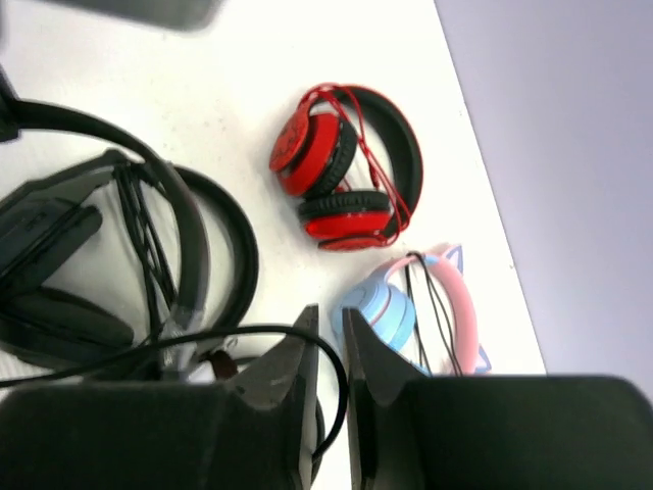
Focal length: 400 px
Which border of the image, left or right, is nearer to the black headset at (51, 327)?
Left.
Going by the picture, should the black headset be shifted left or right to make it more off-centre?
Left.
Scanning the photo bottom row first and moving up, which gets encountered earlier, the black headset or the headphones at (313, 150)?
The black headset.
